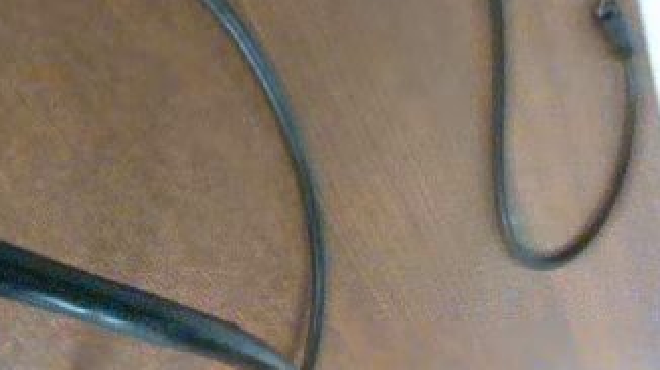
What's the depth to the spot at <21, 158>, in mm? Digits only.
176
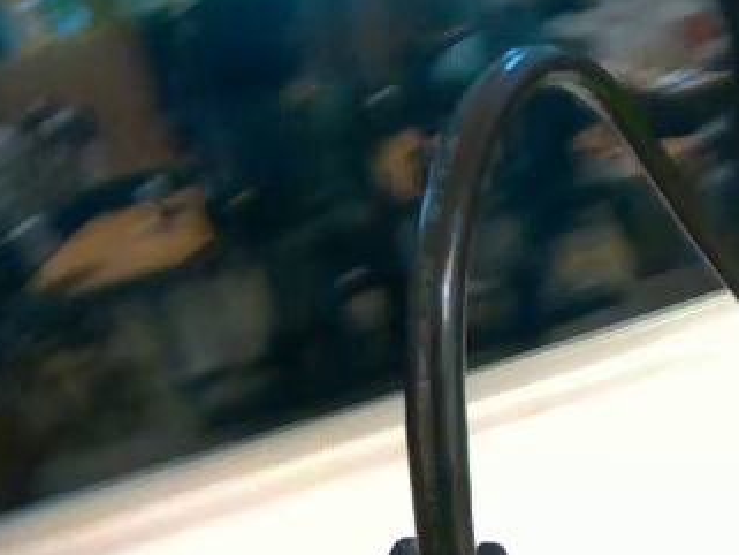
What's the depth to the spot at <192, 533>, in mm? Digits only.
619
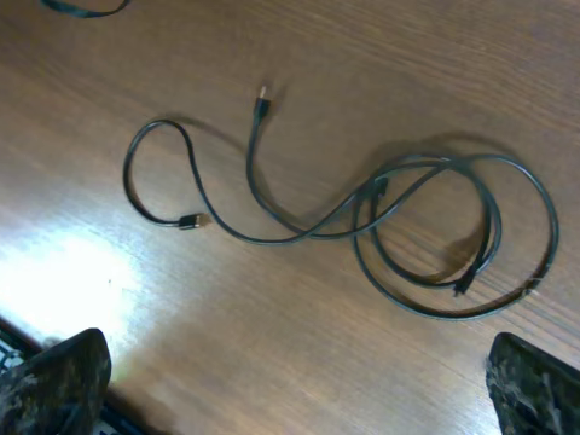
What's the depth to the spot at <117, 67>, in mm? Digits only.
469
